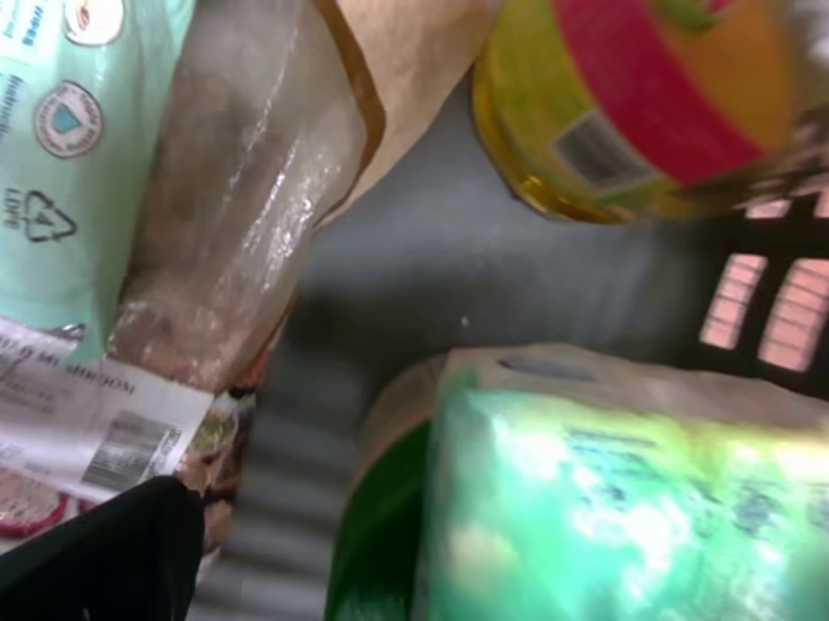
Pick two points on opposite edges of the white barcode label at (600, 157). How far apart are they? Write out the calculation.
Real size ≈ 1.6 cm
Edges: (572, 127), (629, 187)
Size in pixels = √((629 − 572)² + (187 − 127)²) = 83 px
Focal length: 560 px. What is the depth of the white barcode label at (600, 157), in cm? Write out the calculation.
Depth = focal length × real size / size in pixels = 560 × 1.6 / 83 = 10.8 cm
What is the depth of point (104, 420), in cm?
12.2
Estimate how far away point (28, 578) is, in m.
0.06
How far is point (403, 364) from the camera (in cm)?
16.6
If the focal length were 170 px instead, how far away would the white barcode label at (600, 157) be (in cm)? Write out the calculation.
Depth = focal length × real size / size in pixels = 170 × 1.6 / 83 = 3.3 cm
